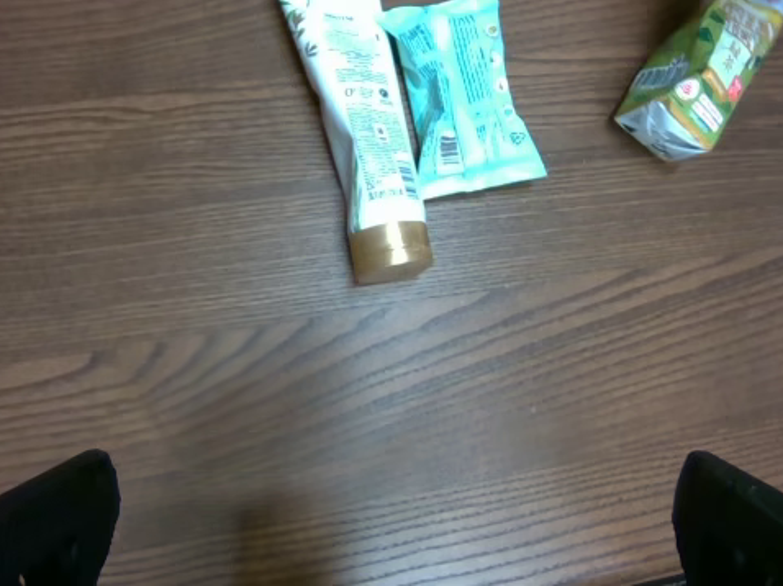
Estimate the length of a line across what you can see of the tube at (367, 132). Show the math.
Real size ~ 4.8 cm
Endpoints: (330, 141), (405, 124)
Apparent size = sqrt((405 - 330)**2 + (141 - 124)**2) = 77 px
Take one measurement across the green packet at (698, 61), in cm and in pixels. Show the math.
Real size ~ 5.9 cm
Endpoints: (666, 43), (744, 88)
Apparent size = sqrt((744 - 666)**2 + (88 - 43)**2) = 90 px
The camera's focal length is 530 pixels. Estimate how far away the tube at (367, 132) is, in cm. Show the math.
Depth = focal length * real size / apparent size = 530 * 4.8 / 77 = 33.0 cm
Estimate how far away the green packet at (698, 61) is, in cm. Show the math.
Depth = focal length * real size / apparent size = 530 * 5.9 / 90 = 34.7 cm
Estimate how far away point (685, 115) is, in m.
0.328
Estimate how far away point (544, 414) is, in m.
0.351
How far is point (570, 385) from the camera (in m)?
0.355
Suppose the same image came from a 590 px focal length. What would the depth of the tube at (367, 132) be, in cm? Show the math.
Depth = focal length * real size / apparent size = 590 * 4.8 / 77 = 36.8 cm
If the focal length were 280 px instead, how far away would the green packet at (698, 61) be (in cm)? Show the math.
Depth = focal length * real size / apparent size = 280 * 5.9 / 90 = 18.4 cm
